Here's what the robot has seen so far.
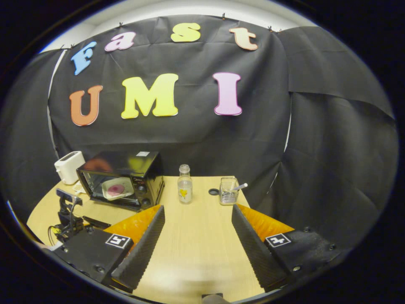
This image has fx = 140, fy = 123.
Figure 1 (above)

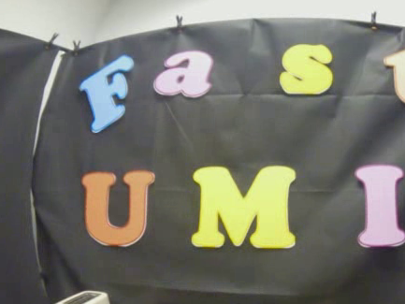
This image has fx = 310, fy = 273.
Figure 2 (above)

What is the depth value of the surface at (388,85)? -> The camera is 1008 millimetres from the surface at (388,85).
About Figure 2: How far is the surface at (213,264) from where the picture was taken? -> The camera is 962 millimetres from the surface at (213,264).
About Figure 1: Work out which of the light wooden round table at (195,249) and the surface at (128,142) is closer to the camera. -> Pretty sure it's the light wooden round table at (195,249).
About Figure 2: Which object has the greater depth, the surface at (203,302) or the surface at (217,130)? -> The surface at (217,130) is the farther one.
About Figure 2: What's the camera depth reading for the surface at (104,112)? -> Its depth is about 1285 millimetres.
